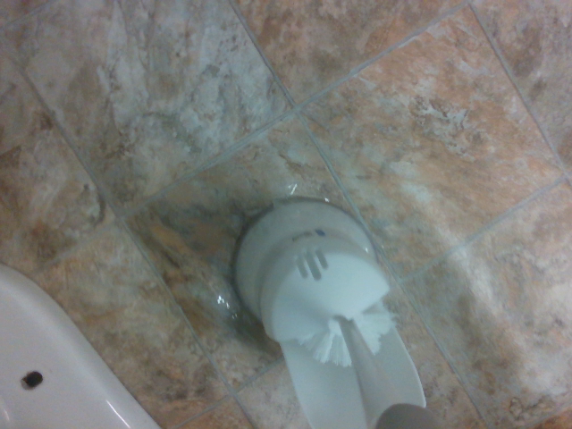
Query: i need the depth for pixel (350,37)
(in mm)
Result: 516mm, roughly.
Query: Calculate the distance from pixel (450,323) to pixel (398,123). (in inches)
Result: Estimated: 8.2in.
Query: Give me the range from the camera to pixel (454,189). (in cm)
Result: Maybe 53.9cm.
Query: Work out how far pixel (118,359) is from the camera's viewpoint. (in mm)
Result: 529mm from the camera.
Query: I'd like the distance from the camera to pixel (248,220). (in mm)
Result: Pixel (248,220) sits about 524mm away.
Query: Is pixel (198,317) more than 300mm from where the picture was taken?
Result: yes
